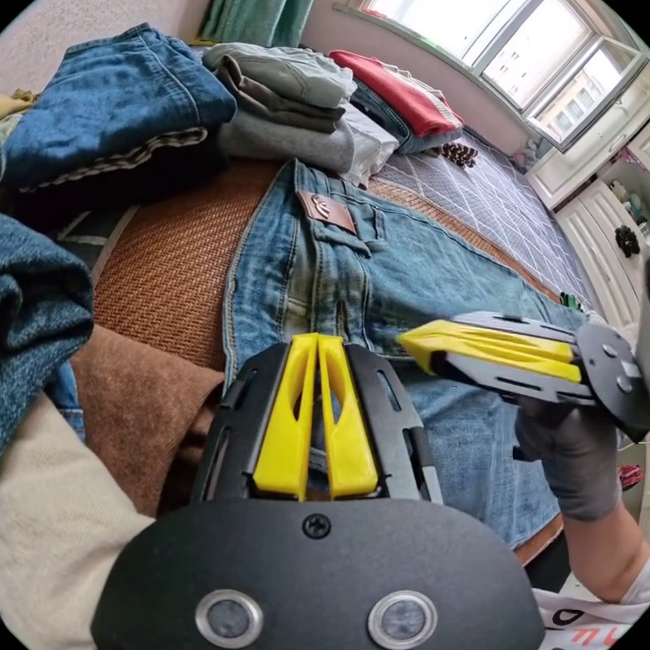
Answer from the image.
Question: Ranking the surface at x=419, y=280 and the surface at x=224, y=249 by distance from the camera, which comes out farther?
Answer: The surface at x=419, y=280

Question: Depth reading at the surface at x=112, y=292?
Answer: 252mm

Question: How far off is the surface at x=259, y=261 from whoever took this picture?
Answer: 310mm

